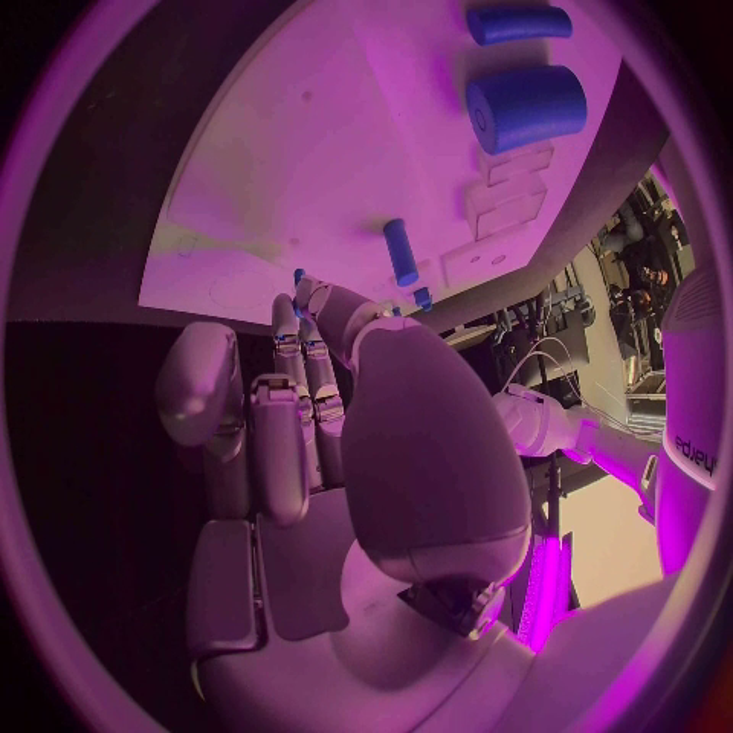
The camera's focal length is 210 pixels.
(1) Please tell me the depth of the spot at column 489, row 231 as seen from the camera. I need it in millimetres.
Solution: around 151 millimeters
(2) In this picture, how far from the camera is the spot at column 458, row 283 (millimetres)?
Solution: around 300 millimeters
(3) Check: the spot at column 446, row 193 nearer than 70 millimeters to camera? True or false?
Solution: false
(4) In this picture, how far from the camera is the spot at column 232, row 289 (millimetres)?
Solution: around 167 millimeters
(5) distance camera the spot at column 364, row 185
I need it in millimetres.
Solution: around 114 millimeters
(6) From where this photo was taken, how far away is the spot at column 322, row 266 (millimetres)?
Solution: around 185 millimeters
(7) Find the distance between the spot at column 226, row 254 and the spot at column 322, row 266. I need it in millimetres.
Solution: around 87 millimeters
